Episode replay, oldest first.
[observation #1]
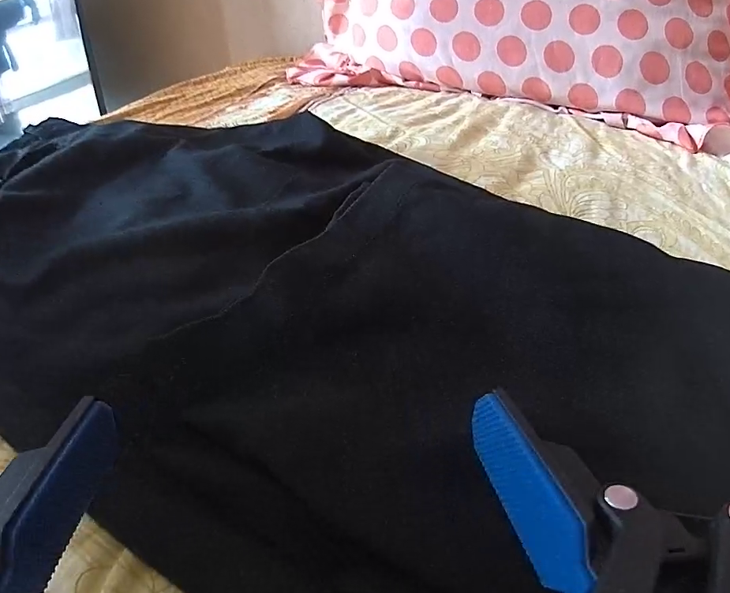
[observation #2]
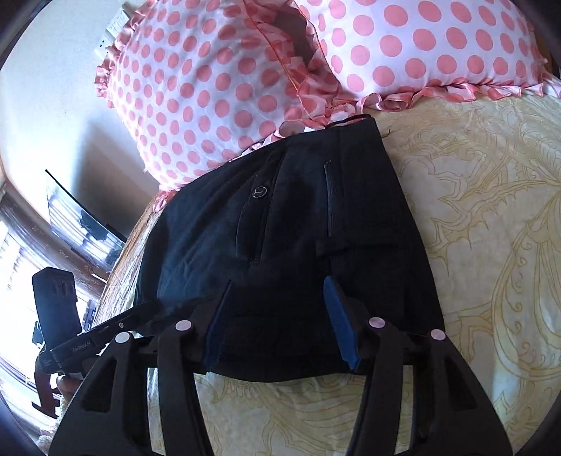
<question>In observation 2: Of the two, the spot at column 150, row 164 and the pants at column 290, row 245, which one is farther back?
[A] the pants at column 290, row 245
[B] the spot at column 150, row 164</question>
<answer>B</answer>
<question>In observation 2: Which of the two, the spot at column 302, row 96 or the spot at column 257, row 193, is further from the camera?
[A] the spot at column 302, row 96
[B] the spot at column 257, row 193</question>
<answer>A</answer>
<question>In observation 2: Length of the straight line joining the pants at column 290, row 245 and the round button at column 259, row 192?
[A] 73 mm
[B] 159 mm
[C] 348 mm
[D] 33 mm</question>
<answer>A</answer>
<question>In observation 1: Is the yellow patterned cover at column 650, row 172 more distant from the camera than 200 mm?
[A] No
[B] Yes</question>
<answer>B</answer>
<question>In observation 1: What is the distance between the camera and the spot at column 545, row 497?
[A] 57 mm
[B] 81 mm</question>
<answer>B</answer>
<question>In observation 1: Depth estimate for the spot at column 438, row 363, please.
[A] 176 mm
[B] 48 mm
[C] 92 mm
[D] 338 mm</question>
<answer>A</answer>
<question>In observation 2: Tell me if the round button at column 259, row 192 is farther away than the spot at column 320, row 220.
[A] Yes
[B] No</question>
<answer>A</answer>
